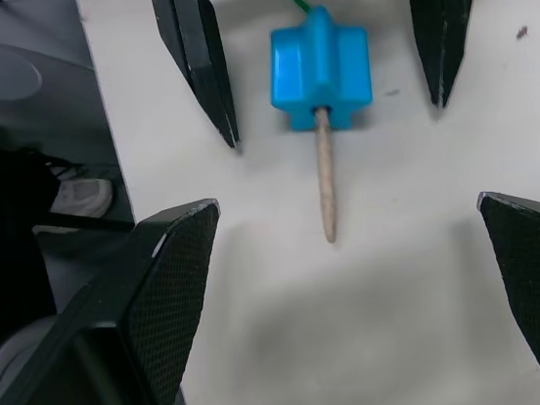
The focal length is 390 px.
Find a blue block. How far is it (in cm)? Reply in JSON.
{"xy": [320, 61], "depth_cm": 11.3}
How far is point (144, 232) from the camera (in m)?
0.07
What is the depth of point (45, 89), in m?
0.32
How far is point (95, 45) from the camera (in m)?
0.15
